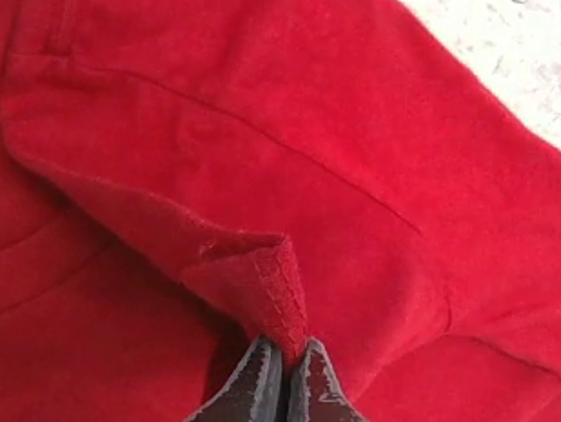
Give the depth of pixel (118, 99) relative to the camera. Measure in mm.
around 236 mm
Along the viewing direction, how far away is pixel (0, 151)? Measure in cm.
around 22.5 cm
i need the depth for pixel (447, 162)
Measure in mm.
around 333 mm
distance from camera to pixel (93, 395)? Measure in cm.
around 25.0 cm
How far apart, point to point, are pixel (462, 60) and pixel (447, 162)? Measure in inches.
around 2.0 in
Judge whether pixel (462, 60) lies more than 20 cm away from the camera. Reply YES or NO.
YES
